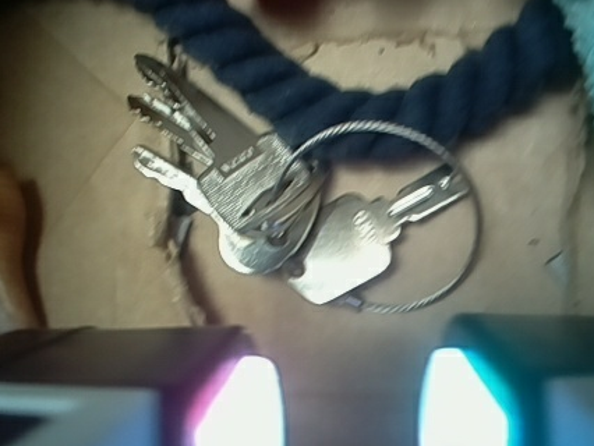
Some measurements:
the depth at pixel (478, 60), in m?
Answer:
0.097 m
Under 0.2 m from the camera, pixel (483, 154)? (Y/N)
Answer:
Y
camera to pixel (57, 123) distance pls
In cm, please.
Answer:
13.8 cm
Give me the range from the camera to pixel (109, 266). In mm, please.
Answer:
130 mm
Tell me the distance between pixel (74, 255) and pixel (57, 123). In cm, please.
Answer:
4.1 cm
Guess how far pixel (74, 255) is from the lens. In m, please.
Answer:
0.134 m
